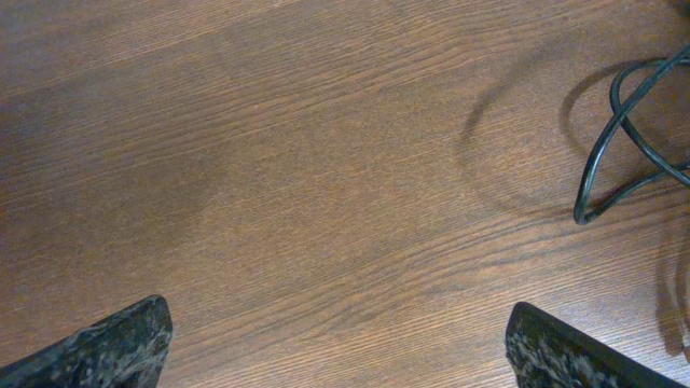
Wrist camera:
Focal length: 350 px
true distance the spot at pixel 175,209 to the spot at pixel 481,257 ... 10 inches.
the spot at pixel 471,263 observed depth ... 10 inches.
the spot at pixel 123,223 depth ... 11 inches.
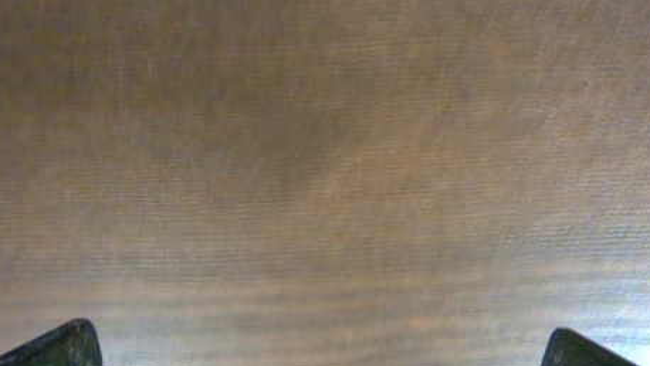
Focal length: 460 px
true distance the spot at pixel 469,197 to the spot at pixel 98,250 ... 6 inches.
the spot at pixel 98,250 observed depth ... 7 inches.
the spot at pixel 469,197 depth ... 6 inches.
